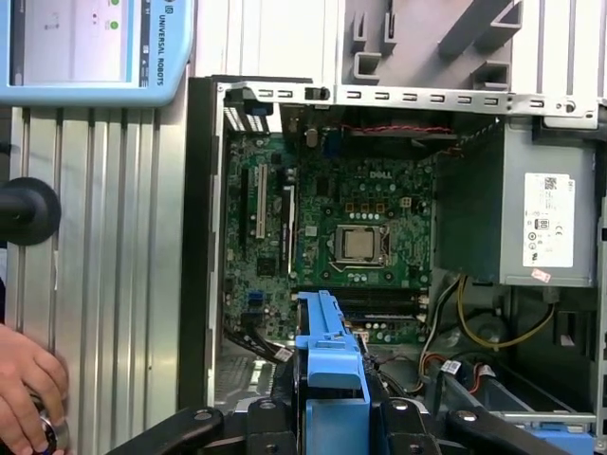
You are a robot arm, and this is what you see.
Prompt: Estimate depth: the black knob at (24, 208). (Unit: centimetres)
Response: It's roughly 43.3 centimetres from the lens.

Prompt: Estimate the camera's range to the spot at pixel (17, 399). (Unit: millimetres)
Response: The depth is 406 millimetres.

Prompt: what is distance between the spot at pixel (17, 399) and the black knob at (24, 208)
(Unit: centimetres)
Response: About 21.3 centimetres.

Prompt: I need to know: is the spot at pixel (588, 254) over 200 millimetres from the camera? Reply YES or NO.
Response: YES

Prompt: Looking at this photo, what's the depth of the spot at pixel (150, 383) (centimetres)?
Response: It's roughly 46.3 centimetres from the lens.

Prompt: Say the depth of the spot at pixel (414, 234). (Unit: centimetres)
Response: I'd estimate 45.0 centimetres.

